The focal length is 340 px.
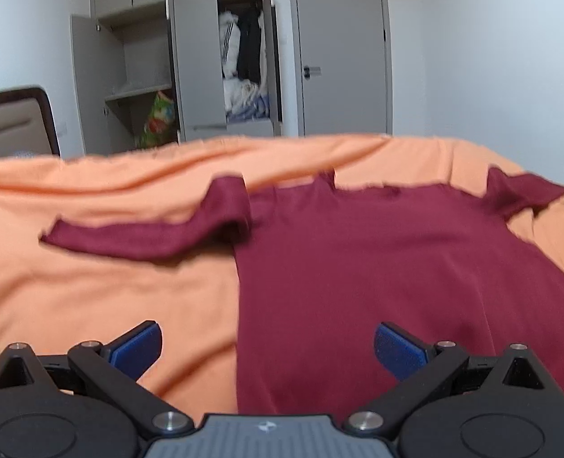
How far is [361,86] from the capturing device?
288.3 cm

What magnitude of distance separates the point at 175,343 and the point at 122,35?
3981 mm

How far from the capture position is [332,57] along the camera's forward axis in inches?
109.09

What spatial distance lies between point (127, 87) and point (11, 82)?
1665 millimetres

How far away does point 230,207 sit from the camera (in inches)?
17.74

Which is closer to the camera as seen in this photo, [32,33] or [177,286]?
[177,286]

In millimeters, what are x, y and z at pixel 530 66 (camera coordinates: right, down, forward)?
(1474, -970, 1387)

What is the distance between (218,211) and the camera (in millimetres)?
455

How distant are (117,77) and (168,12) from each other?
4.071 feet

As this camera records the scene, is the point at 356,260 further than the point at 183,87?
No

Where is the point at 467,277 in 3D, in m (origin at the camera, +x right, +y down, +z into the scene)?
(0.192, 0.048, 0.305)

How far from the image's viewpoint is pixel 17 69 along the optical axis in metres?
1.59

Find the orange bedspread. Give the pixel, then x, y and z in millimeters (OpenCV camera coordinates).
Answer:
[41, 273], at (-280, 50, 313)

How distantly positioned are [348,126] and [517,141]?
166.1 cm

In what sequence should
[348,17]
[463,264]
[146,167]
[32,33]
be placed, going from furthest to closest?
[348,17] → [32,33] → [146,167] → [463,264]

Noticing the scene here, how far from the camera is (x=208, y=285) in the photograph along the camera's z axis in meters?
0.37

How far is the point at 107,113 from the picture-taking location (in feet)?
9.62

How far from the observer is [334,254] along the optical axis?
396 mm
